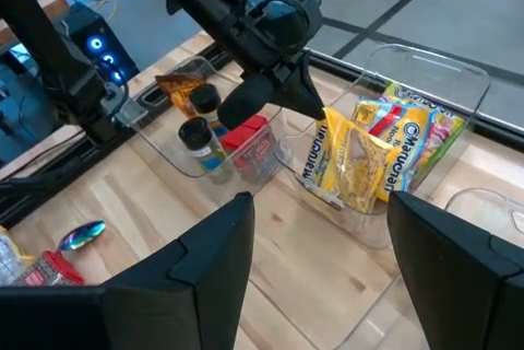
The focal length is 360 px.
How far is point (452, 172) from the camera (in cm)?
47.9
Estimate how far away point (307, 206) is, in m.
0.499
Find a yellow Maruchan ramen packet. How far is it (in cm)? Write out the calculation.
Pixel: (348, 158)
Endpoints: (312, 144), (383, 177)
Span in the image = sqrt((383 - 312)^2 + (177 - 144)^2) = 78 px
Real span ≈ 9.9 cm
Distance from the camera = focal length * real span / span in the image = 360 * 9.9 / 78 = 45.7 cm
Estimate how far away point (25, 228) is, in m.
0.602
